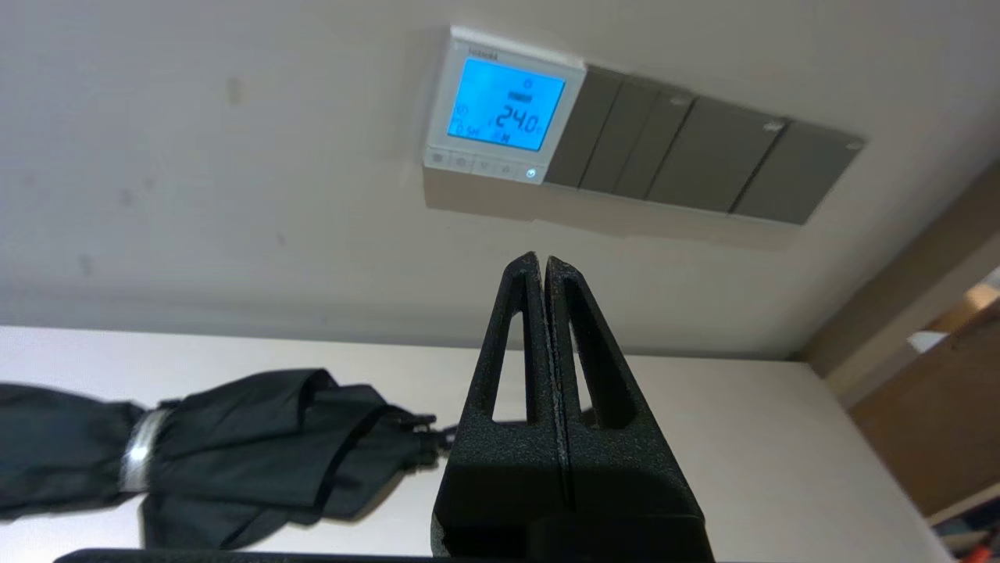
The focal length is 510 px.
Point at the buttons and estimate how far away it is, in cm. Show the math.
Location: (483, 165)
Edges: (424, 155), (544, 175)
Apparent size = √((544 - 424)² + (175 - 155)²) = 122 px
True size ≈ 8.4 cm
Distance from the camera = focal length × true size / apparent size = 510 × 8.4 / 122 = 35.1 cm
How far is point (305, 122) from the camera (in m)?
0.311
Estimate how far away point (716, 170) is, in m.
0.383
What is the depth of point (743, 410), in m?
0.501
